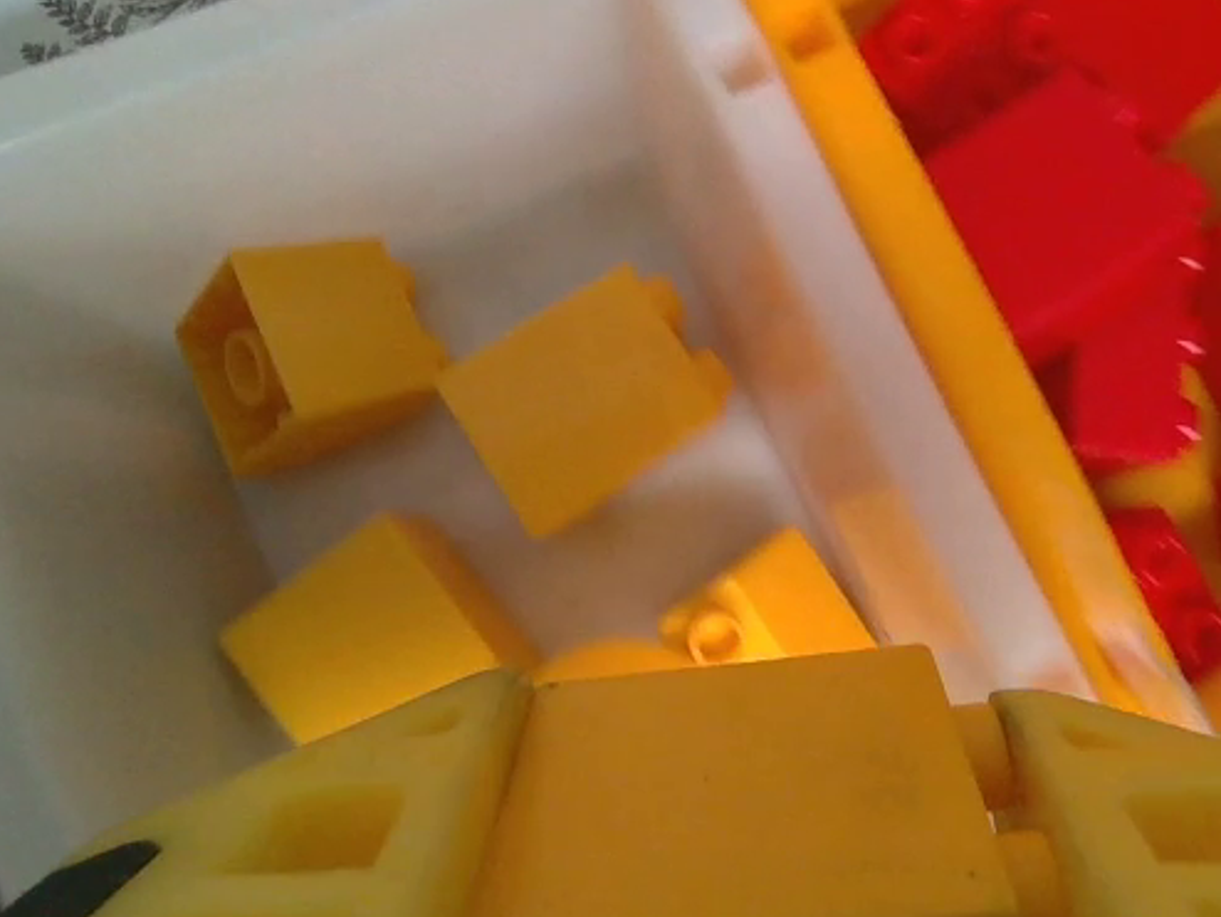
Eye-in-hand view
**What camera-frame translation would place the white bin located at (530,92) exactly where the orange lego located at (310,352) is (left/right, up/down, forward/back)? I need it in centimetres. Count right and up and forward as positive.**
[-3.9, -4.2, +0.7]

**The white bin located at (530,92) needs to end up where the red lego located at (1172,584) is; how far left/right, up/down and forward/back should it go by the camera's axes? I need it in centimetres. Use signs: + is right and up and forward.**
[+11.2, -8.4, +2.0]

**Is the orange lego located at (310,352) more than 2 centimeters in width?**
yes

